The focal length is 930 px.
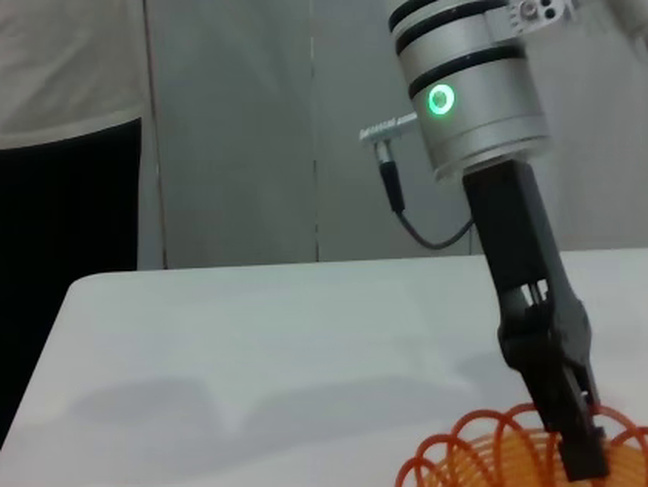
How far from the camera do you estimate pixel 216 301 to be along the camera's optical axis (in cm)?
70.7

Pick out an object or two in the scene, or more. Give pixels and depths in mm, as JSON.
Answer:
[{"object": "white shirt", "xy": [14, 25], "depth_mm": 966}]

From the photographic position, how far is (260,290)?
2.392 feet

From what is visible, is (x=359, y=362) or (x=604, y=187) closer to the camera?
(x=359, y=362)

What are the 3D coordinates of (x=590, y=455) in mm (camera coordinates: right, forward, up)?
(109, 390, -87)

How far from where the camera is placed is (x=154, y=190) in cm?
181.7

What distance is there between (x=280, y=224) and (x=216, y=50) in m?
0.367

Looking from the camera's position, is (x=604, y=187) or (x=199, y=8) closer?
(x=604, y=187)

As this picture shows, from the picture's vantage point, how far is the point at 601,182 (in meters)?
1.305

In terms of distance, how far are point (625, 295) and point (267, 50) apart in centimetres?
110.8

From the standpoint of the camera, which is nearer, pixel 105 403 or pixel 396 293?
pixel 105 403

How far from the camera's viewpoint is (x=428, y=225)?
181.4 cm

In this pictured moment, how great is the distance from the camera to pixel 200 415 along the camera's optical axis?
1.792 ft

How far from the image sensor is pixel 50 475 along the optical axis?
486 millimetres

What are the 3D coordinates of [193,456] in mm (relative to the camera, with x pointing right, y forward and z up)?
(-70, 505, -115)

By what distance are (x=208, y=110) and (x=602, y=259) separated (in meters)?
1.084

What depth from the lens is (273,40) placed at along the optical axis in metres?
1.704

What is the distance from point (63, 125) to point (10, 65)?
0.092m
